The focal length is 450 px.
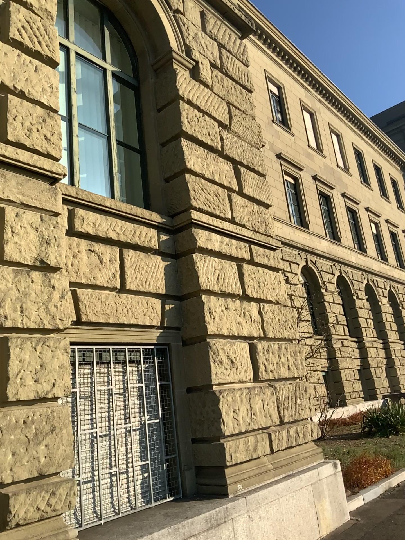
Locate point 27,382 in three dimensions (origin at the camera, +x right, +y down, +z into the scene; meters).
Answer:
(-1.22, 0.82, 3.14)

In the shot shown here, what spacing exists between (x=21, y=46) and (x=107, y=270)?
216 centimetres

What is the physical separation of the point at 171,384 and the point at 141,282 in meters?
1.15

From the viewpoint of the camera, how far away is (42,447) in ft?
10.1

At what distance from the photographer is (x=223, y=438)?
15.2ft

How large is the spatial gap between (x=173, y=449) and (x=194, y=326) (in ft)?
4.23

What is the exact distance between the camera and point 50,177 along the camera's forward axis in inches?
151

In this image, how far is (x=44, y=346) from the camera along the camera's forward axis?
3316 mm

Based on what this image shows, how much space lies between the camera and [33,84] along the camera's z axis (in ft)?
13.0

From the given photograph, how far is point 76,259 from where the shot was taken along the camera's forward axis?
416cm

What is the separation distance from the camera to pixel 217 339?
4980 millimetres

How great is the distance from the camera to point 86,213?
14.6ft

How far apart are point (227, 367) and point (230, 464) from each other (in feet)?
3.24

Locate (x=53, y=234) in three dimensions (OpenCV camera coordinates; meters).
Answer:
(-1.23, -0.25, 3.69)

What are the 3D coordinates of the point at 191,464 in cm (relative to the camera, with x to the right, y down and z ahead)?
(-10, 205, 460)

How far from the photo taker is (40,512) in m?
3.00
